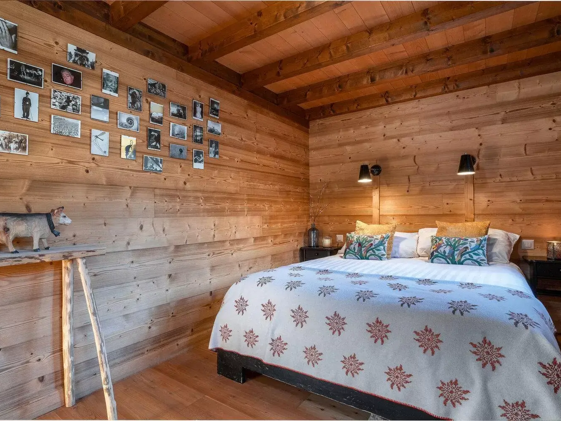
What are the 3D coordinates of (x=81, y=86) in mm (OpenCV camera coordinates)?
(-1297, -805, 2109)

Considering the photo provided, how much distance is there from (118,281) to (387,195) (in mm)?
3183

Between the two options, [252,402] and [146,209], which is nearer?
[252,402]

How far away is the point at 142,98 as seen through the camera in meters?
2.49

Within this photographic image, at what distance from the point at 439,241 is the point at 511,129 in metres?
1.49

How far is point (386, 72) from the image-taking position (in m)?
3.38

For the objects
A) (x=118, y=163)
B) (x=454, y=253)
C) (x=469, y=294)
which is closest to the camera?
(x=469, y=294)

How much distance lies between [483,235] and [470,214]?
597 mm

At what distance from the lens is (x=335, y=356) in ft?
5.98

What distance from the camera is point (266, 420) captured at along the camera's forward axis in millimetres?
1835

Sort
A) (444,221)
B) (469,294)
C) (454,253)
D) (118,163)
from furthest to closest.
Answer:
(444,221)
(454,253)
(118,163)
(469,294)

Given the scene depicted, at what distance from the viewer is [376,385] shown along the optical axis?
5.56ft

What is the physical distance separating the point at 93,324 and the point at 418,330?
1718 millimetres

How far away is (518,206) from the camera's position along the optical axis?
345 cm

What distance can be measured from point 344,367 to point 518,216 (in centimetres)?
277

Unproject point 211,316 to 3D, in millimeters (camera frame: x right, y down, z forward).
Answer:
(-644, 989, 3066)

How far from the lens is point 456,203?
148 inches

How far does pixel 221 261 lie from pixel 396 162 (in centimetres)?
245

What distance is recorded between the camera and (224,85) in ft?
10.7

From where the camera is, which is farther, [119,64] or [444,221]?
[444,221]

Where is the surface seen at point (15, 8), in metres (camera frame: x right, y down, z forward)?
(-1.50, -1.14, 1.82)

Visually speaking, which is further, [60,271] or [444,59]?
[444,59]

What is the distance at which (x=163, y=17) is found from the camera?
96.6 inches
